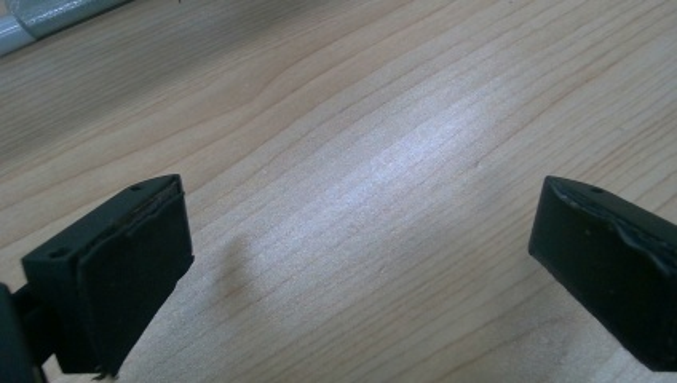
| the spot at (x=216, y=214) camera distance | 0.12 metres |
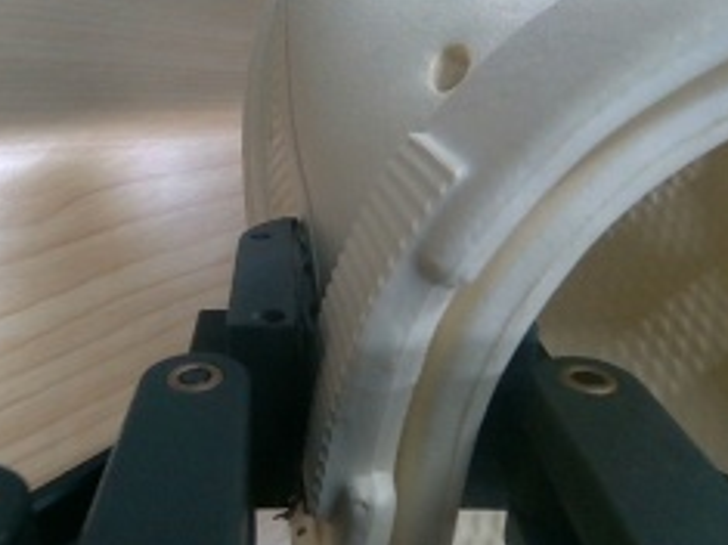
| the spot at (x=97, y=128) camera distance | 0.19 metres |
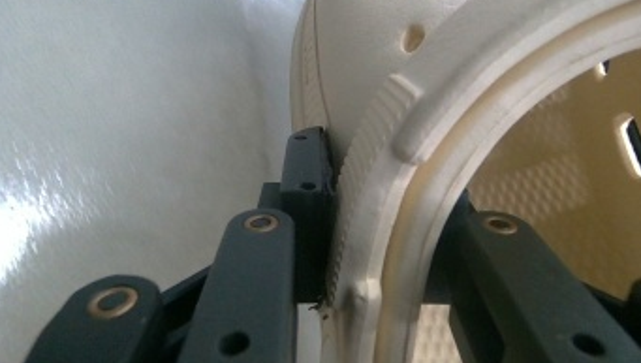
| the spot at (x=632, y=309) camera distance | 0.06 metres |
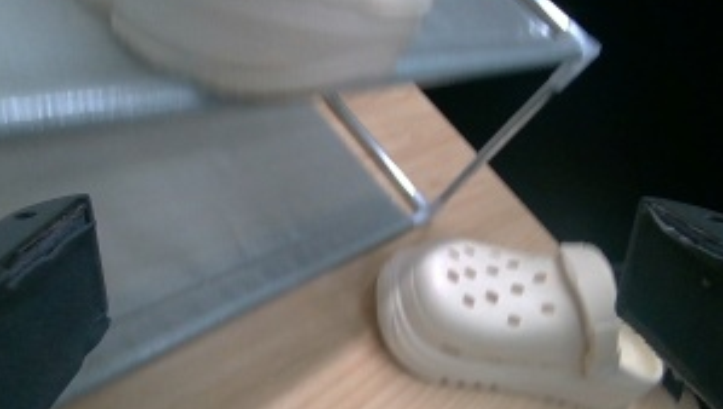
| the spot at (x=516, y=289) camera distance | 0.36 metres |
